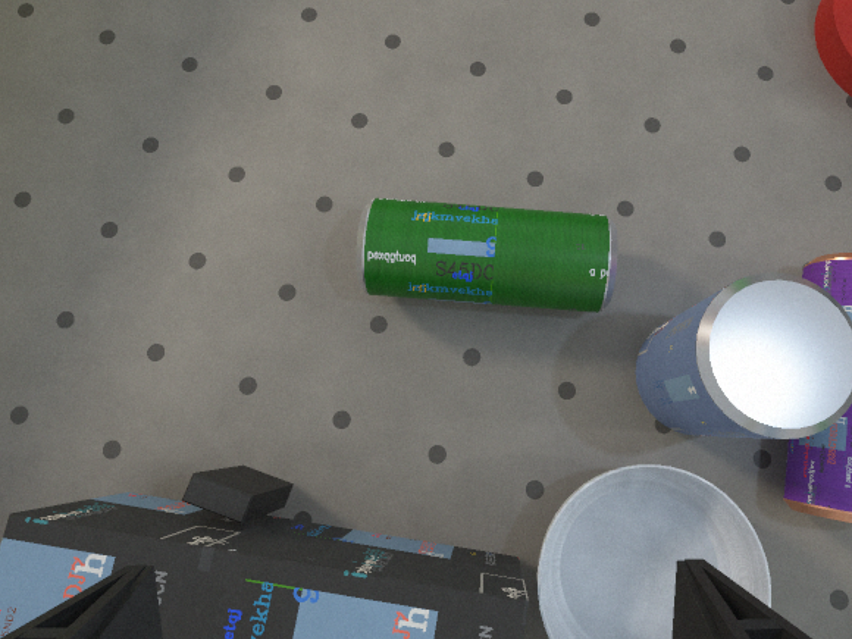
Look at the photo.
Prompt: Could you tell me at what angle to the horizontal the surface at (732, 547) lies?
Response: 58°.

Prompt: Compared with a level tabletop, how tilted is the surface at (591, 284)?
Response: 38°.

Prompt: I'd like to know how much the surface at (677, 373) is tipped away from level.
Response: 90°.

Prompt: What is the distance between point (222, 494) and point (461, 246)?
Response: 16.0 centimetres.

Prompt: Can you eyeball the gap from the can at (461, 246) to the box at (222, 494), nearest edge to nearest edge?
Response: 10.8 centimetres.

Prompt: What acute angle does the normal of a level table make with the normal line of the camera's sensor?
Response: 10°.

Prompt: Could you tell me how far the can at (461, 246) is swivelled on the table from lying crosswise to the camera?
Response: 5°.

